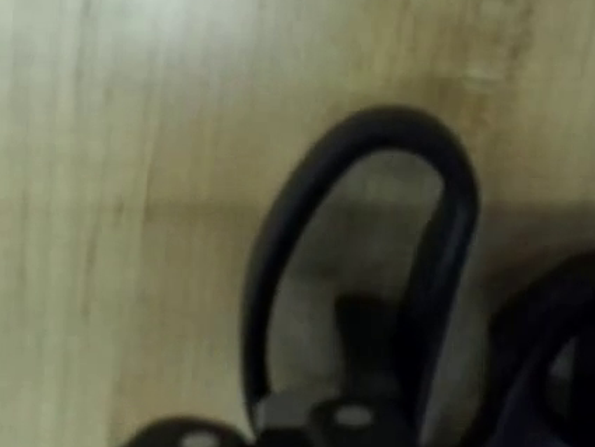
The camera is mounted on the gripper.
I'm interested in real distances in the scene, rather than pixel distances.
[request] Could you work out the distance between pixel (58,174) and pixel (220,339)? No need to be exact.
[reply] about 4 centimetres
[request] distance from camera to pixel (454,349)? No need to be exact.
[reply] about 17 centimetres
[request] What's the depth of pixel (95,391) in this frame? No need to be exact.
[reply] about 17 centimetres
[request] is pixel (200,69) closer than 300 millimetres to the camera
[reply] yes
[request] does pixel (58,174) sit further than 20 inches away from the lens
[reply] no
